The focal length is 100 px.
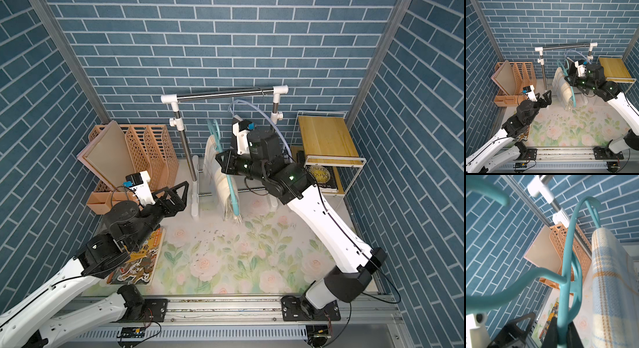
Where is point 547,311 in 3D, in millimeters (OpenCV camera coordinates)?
(-32, 322, 664)

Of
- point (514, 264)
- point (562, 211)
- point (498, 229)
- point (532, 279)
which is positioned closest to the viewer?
point (532, 279)

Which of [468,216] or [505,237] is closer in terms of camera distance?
[468,216]

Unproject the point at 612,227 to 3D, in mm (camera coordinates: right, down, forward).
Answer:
(333, -174, 521)

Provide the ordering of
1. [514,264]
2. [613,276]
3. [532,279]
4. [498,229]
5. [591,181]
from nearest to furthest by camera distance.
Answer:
[532,279] < [613,276] < [591,181] < [498,229] < [514,264]

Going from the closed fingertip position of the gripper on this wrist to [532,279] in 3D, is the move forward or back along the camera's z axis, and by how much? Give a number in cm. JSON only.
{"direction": "back", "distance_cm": 2.5}

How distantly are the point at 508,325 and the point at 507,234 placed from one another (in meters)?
0.510

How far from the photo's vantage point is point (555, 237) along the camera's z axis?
0.628m

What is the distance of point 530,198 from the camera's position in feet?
2.122

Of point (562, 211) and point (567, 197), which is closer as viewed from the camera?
point (562, 211)

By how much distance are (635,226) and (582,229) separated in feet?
0.943

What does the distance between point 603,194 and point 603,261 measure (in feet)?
1.325

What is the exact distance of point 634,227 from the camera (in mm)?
460

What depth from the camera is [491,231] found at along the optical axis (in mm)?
561

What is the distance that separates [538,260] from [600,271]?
51.2cm

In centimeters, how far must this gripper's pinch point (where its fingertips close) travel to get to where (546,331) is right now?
60.0

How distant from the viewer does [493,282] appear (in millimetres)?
583

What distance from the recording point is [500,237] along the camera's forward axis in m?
0.589

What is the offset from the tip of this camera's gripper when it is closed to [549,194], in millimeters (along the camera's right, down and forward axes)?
(-14, -209, 156)

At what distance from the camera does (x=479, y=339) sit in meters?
0.194

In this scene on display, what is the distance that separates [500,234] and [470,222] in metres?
0.134

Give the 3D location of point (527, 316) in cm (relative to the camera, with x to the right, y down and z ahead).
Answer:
(-6.5, 13.7, 26.0)

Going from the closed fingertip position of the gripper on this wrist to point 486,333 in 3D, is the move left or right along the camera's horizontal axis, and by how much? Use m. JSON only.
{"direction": "left", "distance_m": 0.144}

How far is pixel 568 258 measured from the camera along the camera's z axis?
83 mm

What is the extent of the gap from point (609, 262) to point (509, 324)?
23.9cm

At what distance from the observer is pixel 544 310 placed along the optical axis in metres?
0.686

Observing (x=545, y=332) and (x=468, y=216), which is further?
(x=545, y=332)
